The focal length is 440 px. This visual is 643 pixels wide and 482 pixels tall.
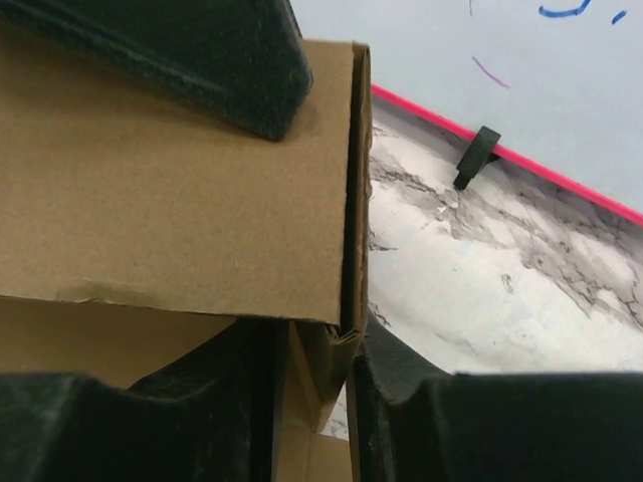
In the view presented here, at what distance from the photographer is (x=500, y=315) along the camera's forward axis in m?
0.249

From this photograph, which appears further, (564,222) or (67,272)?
(564,222)

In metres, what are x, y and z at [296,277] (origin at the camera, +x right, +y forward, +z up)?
(-0.004, 0.070, -0.006)

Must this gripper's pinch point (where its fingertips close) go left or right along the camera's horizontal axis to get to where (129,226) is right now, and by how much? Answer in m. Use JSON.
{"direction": "left", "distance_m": 0.029}

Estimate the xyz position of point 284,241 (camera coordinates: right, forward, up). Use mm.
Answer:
(-6, 72, 0)

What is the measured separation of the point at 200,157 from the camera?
3.05 inches

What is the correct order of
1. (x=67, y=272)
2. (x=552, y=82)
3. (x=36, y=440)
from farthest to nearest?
(x=552, y=82) → (x=67, y=272) → (x=36, y=440)

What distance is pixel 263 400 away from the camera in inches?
3.76

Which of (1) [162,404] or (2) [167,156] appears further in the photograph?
(2) [167,156]

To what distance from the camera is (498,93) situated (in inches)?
10.33

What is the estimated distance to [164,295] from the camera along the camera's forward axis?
0.069 metres

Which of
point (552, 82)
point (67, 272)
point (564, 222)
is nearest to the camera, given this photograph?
point (67, 272)

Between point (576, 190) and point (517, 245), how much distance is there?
4.6 centimetres

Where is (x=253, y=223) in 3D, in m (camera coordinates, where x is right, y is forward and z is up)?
(-0.011, 0.073, 0.003)

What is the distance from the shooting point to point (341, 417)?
8.64 inches

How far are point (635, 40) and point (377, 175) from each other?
0.522ft

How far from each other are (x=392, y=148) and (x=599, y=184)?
0.425 feet

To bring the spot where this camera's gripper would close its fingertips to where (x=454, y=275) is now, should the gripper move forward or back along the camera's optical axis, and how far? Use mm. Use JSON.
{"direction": "forward", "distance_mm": 112}

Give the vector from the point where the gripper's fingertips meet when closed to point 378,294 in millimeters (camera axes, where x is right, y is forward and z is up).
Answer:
(36, 106, -12)

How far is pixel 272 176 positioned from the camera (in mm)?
76

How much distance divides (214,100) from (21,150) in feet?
0.118

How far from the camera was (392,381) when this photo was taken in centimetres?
7.2

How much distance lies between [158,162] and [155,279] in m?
0.021

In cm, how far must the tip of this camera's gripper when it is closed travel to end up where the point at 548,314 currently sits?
16.9

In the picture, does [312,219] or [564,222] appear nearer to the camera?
[312,219]

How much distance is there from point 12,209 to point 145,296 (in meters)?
0.028

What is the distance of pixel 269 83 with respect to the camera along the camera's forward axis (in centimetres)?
7.2
